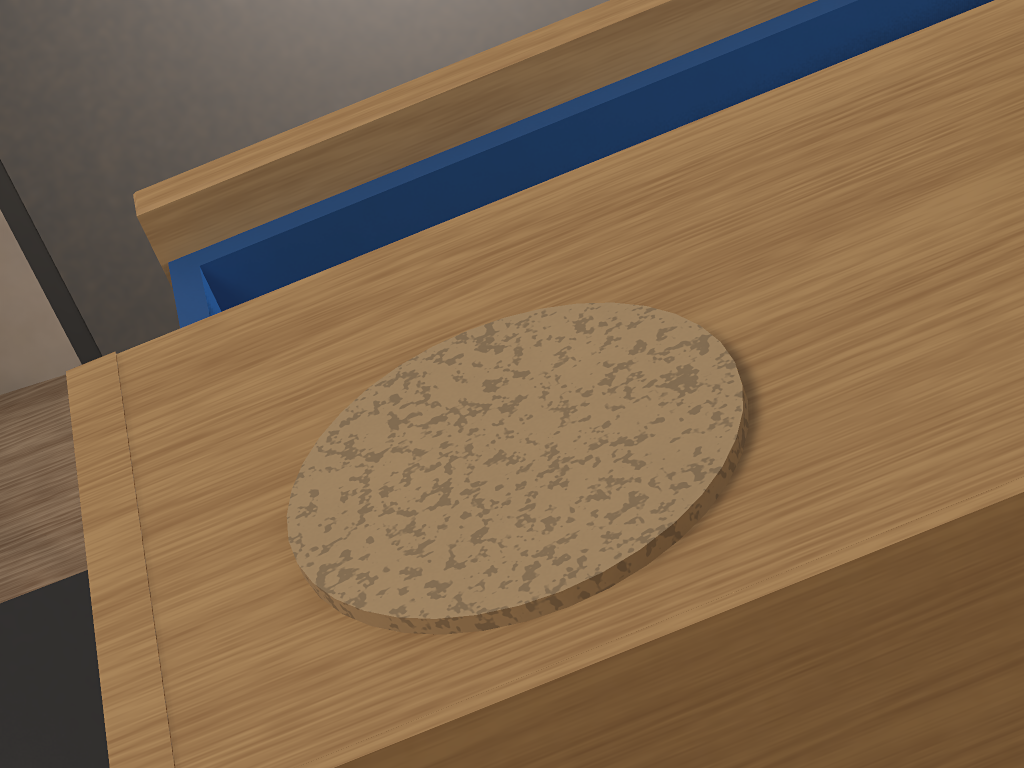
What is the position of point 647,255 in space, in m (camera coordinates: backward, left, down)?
(-0.577, -0.029, -0.027)

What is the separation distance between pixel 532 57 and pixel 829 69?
10.8 cm

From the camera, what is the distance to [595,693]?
0.482 metres

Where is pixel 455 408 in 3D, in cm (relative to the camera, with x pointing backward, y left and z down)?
(-54.8, 1.1, 0.5)

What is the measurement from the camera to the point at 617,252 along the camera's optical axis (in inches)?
22.91

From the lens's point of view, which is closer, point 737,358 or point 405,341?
point 737,358

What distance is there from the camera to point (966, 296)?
0.528 meters

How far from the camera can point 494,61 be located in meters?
0.699

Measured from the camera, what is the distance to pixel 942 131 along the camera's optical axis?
578 millimetres

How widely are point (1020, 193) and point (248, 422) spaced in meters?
0.168

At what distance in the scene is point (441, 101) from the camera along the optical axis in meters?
0.699

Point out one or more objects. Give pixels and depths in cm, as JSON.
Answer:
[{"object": "coaster", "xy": [518, 468], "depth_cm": 52.5}]

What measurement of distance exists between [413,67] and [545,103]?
0.907 feet

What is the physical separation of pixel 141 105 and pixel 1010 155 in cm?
47.9

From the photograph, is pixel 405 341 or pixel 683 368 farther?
pixel 405 341

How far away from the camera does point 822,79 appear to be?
2.004 feet

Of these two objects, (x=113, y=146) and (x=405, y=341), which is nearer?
(x=405, y=341)

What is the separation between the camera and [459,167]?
0.701m
